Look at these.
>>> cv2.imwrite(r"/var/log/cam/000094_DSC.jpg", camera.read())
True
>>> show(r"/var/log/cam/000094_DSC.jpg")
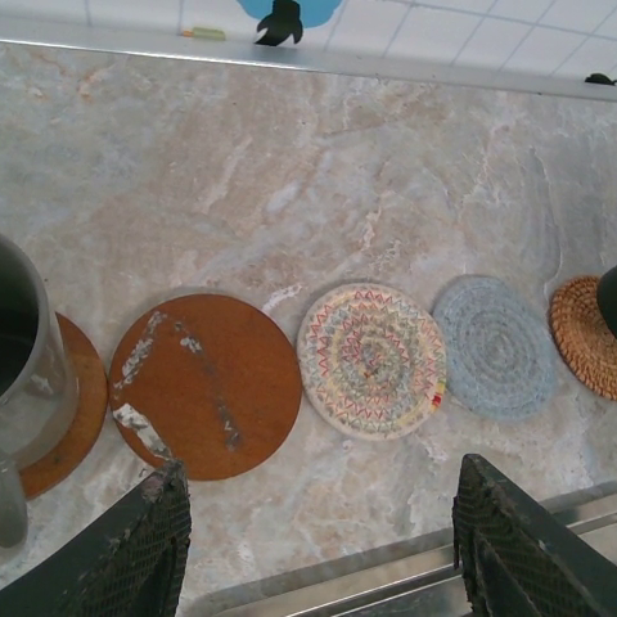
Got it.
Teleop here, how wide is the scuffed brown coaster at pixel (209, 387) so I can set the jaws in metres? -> 0.109 meters
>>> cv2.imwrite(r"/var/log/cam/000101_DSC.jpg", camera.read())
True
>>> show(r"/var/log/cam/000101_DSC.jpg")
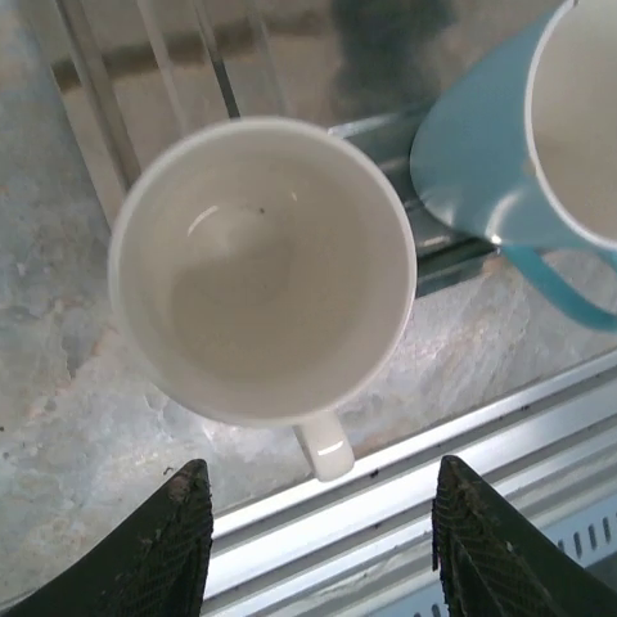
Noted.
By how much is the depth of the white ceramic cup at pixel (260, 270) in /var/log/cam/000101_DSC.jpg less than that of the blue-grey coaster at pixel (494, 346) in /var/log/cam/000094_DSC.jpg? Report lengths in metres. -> 0.135 meters
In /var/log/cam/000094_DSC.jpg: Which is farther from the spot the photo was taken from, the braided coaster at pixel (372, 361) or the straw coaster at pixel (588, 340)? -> the straw coaster
